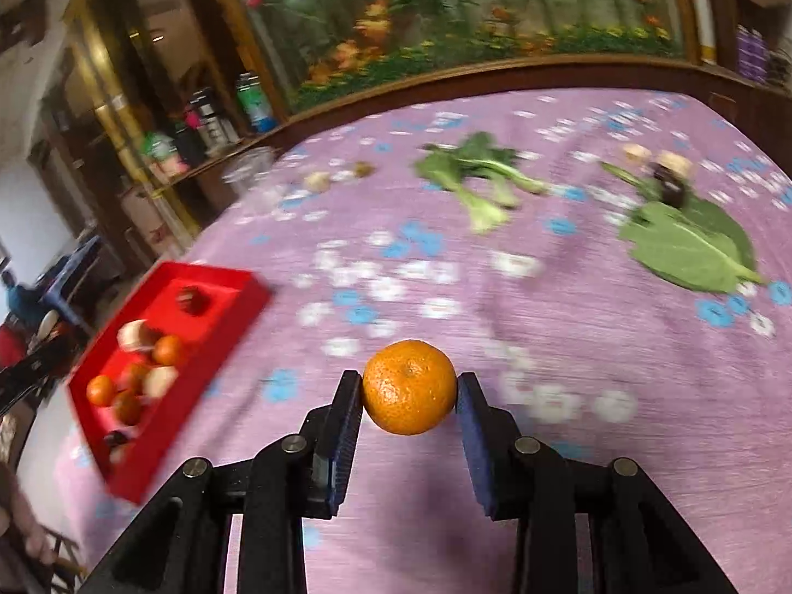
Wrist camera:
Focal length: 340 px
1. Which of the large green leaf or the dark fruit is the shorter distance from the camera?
The large green leaf.
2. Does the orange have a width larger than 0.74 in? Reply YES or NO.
YES.
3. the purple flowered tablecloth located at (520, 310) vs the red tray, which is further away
The red tray.
